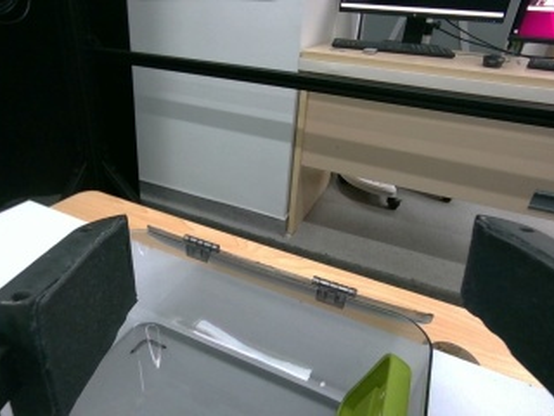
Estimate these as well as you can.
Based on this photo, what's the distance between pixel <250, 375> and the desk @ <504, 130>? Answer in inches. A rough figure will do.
46
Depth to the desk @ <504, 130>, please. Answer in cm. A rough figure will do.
115
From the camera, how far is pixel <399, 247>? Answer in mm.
1598
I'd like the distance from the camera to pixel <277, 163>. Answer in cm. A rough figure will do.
148
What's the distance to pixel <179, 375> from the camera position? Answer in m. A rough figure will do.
0.29
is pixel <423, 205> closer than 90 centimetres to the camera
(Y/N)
N.
